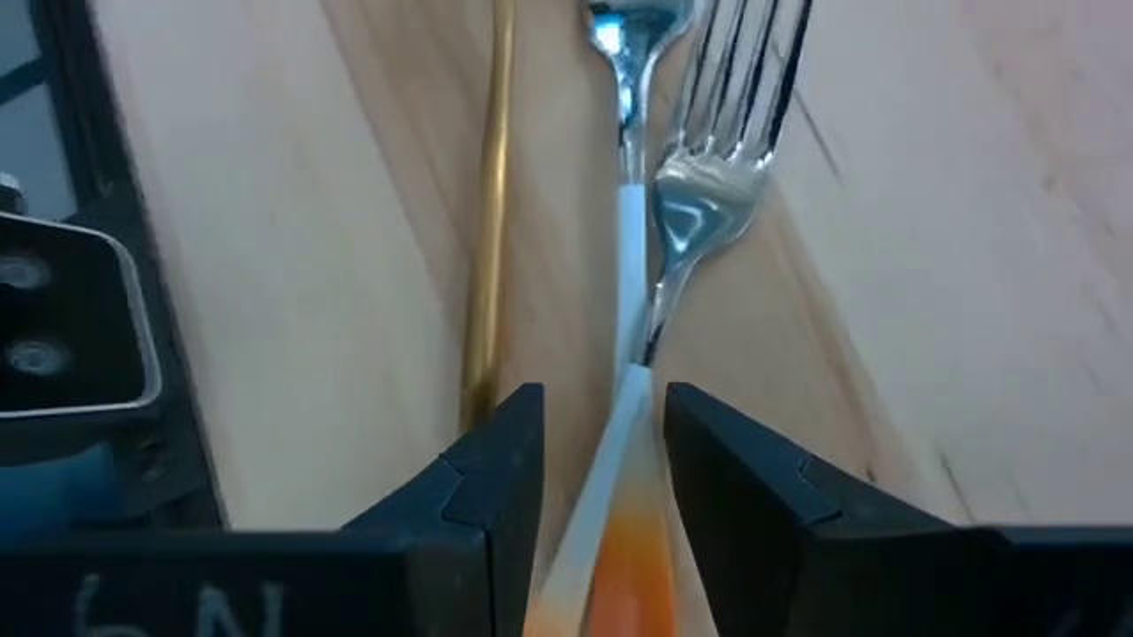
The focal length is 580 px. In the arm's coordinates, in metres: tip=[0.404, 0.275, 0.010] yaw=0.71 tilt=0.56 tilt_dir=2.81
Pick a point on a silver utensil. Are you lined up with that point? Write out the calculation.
Silver utensil: pixel (721, 147)
Going straight down, the gripper lands at: (619, 411)
Gap right in the image ≈ 0.019 m
Gap up in the image ≈ 0.052 m
Image right, in the arm's axes = (cos(yaw), sin(yaw)) = (cos(0.71), sin(0.71)) = (0.758, 0.652)
Image up, in the arm's axes = (-sin(yaw), cos(yaw)) = (-0.652, 0.758)
Move = gap right × image right + gap up × image up = 0.019 × (0.758, 0.652) + 0.052 × (-0.652, 0.758) = (-0.020, 0.052) m
Target = tip + move = (0.404, 0.275) + (-0.020, 0.052) = (0.384, 0.327) m
Length of the move = √((-0.020)² + 0.052²) = 0.056 m
Lined up (within 0.02 m)? 0.056 ≥ 0.02, so no
